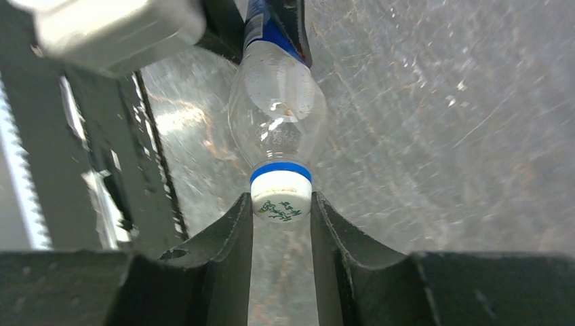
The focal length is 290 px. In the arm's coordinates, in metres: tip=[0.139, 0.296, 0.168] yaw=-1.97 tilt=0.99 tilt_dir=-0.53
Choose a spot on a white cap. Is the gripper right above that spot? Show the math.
White cap: at (280, 187)
Spot straight below the gripper: (282, 196)
Error right in the image: about -0.005 m
Error up in the image: about 0.004 m
Image right, in the arm's axes = (cos(yaw), sin(yaw)) = (cos(-1.97), sin(-1.97)) = (-0.389, -0.921)
Image up, in the arm's axes = (-sin(yaw), cos(yaw)) = (0.921, -0.389)
Move = error right * image right + error up * image up = -0.005 * (-0.389, -0.921) + 0.004 * (0.921, -0.389) = (0.006, 0.003) m
Goal = tip + move = (0.139, 0.296) + (0.006, 0.003) = (0.145, 0.299) m
Length of the move = sqrt(0.006^2 + 0.003^2) = 0.007 m
Lined up (within 0.02 m)? 0.007 < 0.02, so yes
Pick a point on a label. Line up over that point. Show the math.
Label: at (262, 30)
Spot straight below the gripper: (282, 196)
Error right in the image: about -0.008 m
Error up in the image: about 0.101 m
Image right, in the arm's axes = (cos(yaw), sin(yaw)) = (cos(-1.97), sin(-1.97)) = (-0.389, -0.921)
Image up, in the arm's axes = (-sin(yaw), cos(yaw)) = (0.921, -0.389)
Move = error right * image right + error up * image up = -0.008 * (-0.389, -0.921) + 0.101 * (0.921, -0.389) = (0.096, -0.032) m
Goal = tip + move = (0.139, 0.296) + (0.096, -0.032) = (0.235, 0.264) m
Length of the move = sqrt(0.096^2 + (-0.032)^2) = 0.101 m
Lined up to begin with (within 0.02 m)? 0.101 >= 0.02, so no
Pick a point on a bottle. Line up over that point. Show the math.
Bottle: at (276, 105)
Spot straight below the gripper: (282, 196)
Error right in the image: about -0.003 m
Error up in the image: about 0.046 m
Image right, in the arm's axes = (cos(yaw), sin(yaw)) = (cos(-1.97), sin(-1.97)) = (-0.389, -0.921)
Image up, in the arm's axes = (-sin(yaw), cos(yaw)) = (0.921, -0.389)
Move = error right * image right + error up * image up = -0.003 * (-0.389, -0.921) + 0.046 * (0.921, -0.389) = (0.044, -0.015) m
Goal = tip + move = (0.139, 0.296) + (0.044, -0.015) = (0.183, 0.281) m
Length of the move = sqrt(0.044^2 + (-0.015)^2) = 0.046 m
Lined up to begin with (within 0.02 m)? 0.046 >= 0.02, so no
